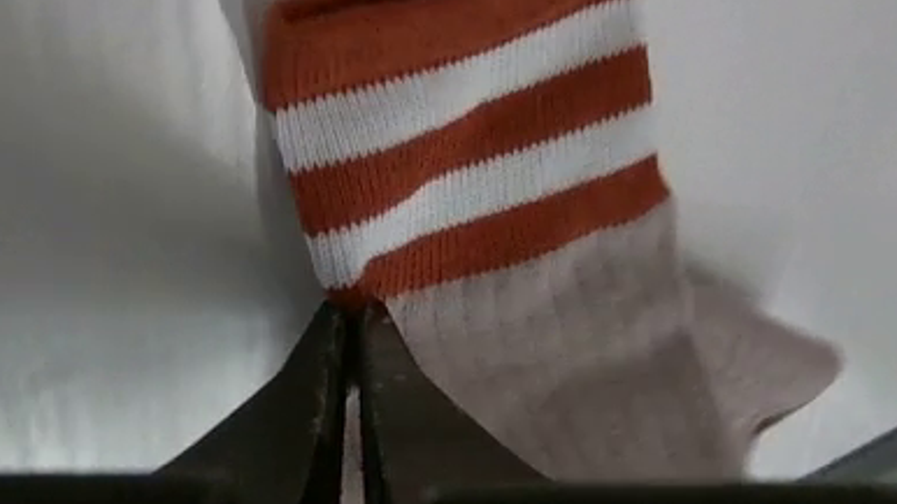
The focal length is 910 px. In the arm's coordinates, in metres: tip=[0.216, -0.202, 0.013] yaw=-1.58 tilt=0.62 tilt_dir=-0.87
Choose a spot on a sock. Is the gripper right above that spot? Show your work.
Sock: pixel (456, 94)
Going straight down, the gripper lands at: (330, 301)
Error right in the picture ≈ 0.021 m
Error up in the picture ≈ 0.035 m
Picture right, in the arm's axes = (cos(yaw), sin(yaw)) = (cos(-1.58), sin(-1.58)) = (-0.009, -1.000)
Picture up, in the arm's axes = (-sin(yaw), cos(yaw)) = (1.000, -0.009)
Move = error right × picture right + error up × picture up = 0.021 × (-0.009, -1.000) + 0.035 × (1.000, -0.009) = (0.035, -0.021) m
Target = tip + move = (0.216, -0.202) + (0.035, -0.021) = (0.251, -0.223) m
Length of the move = √(0.035² + (-0.021)²) = 0.041 m
Lined up (within 0.02 m)? 0.041 ≥ 0.02, so no
